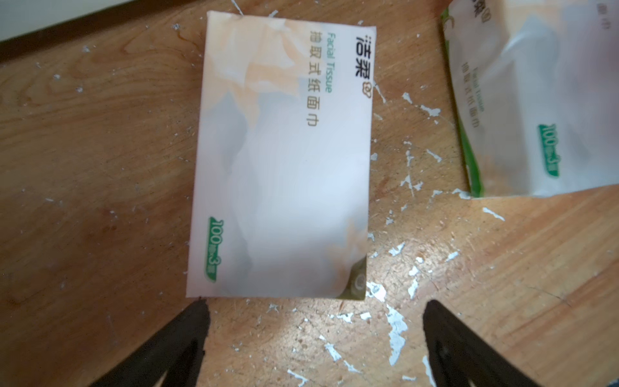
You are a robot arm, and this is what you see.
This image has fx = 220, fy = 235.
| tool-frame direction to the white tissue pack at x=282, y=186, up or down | Up. |
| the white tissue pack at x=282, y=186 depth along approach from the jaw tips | 2.7 centimeters. |
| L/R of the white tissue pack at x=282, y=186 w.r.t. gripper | Left. |
